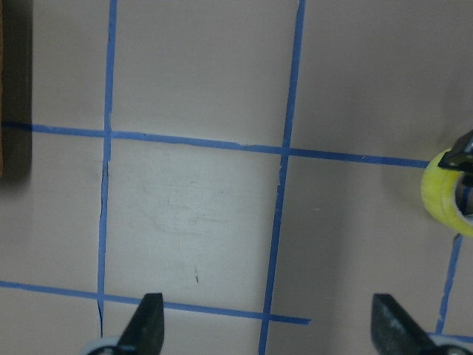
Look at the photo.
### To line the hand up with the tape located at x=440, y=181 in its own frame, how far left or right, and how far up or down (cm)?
right: 22.4; up: 2.6

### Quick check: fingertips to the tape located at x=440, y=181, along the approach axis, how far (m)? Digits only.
0.250

